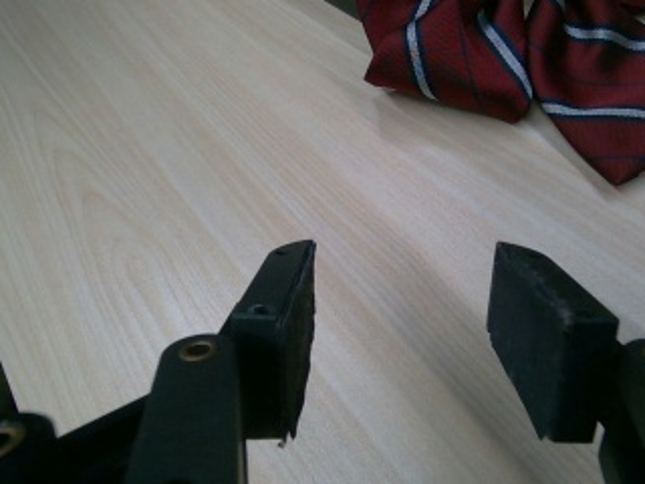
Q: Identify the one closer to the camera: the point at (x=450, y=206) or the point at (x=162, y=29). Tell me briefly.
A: Closer: the point at (x=450, y=206)
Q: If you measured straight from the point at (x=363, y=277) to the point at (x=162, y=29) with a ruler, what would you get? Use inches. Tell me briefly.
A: About 7.9 inches, straight-line.
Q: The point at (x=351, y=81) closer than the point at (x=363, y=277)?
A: Nope
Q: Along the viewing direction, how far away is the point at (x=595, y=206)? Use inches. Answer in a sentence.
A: Its depth is about 5.8 inches.
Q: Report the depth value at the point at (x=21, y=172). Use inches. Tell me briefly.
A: Estimated at 9.9 inches.
